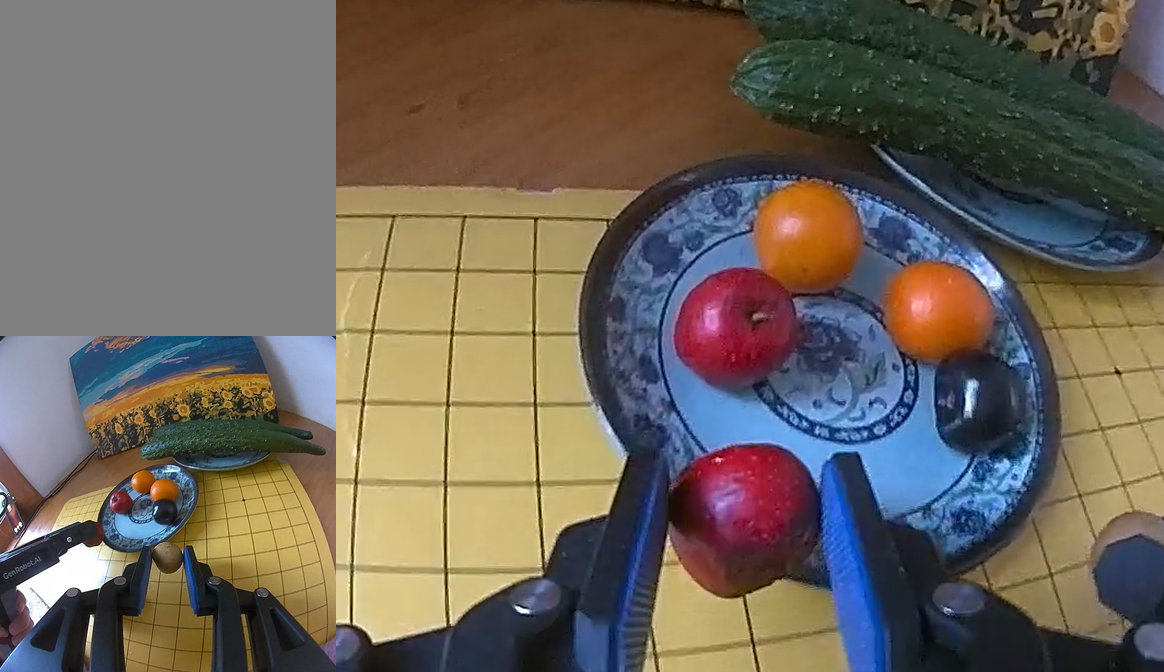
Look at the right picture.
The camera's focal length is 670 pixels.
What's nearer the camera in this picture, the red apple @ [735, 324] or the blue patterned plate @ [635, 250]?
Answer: the red apple
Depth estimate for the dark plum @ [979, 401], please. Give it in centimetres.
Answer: 17.8 centimetres
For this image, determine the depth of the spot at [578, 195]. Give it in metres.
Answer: 0.217 metres
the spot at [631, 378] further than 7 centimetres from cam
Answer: yes
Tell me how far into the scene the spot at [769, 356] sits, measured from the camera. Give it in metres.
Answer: 0.170 metres
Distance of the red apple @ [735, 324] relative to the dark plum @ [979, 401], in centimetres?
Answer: 7.1 centimetres
